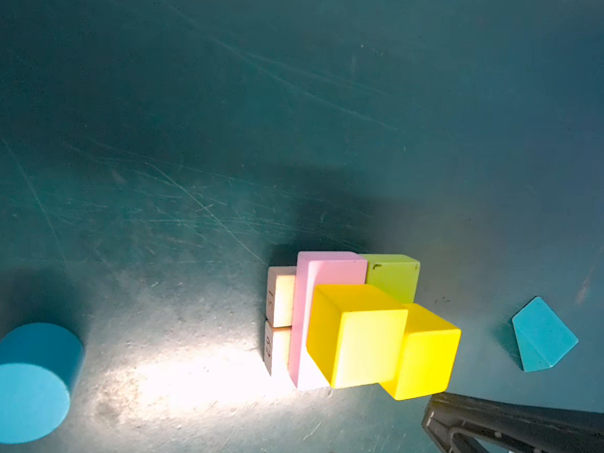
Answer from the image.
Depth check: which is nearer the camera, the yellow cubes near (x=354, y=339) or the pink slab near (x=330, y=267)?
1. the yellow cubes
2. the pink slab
1.
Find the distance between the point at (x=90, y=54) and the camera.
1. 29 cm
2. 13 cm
2.
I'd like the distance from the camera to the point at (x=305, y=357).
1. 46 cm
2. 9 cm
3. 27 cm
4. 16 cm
4.
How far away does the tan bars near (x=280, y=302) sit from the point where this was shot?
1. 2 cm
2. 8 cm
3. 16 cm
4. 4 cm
3.
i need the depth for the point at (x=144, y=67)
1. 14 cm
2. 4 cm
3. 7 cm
1.
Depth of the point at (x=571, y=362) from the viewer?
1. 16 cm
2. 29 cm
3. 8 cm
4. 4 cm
2.
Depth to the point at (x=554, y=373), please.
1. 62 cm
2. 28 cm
2.
